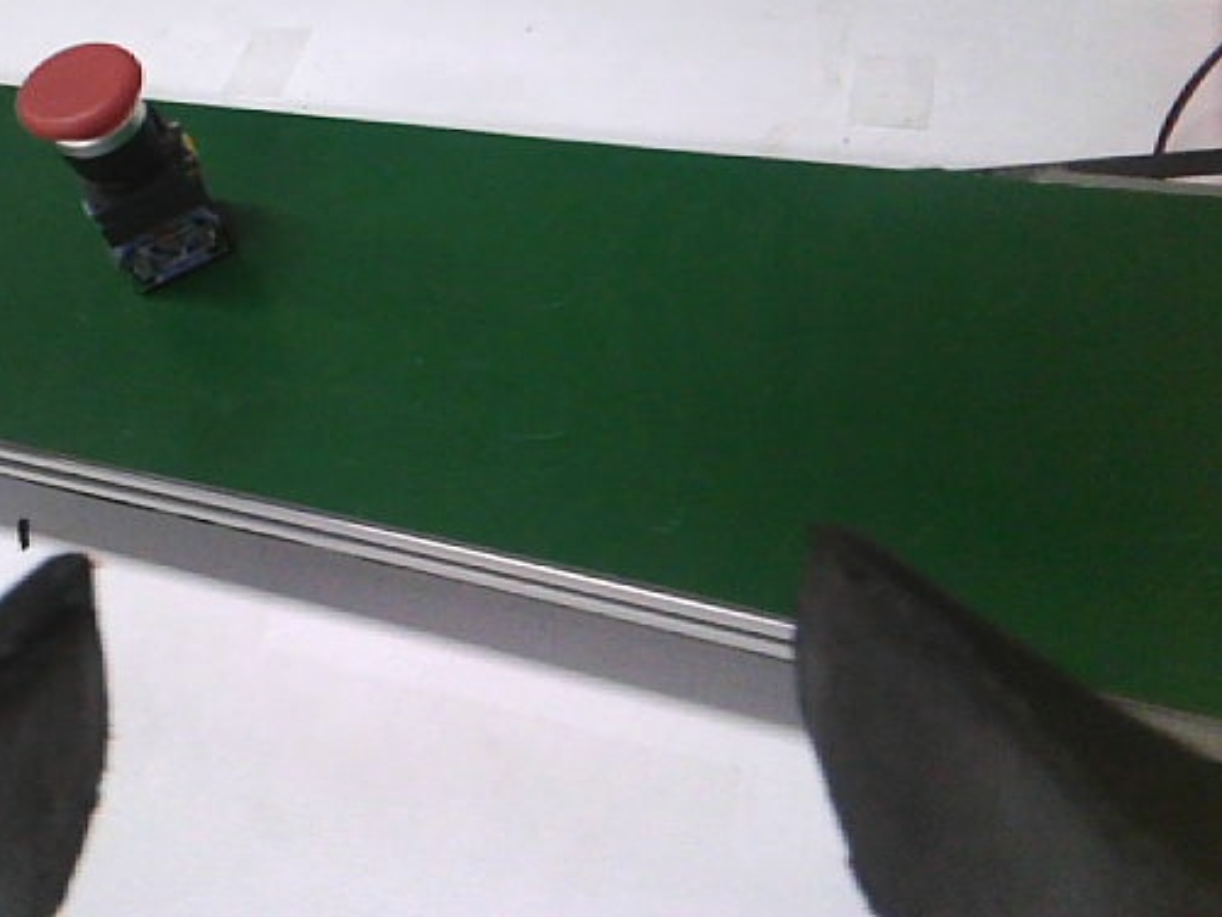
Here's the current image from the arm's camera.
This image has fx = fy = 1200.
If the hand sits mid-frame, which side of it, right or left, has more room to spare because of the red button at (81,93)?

Right

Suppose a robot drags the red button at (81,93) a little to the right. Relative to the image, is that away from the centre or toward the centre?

Toward the centre

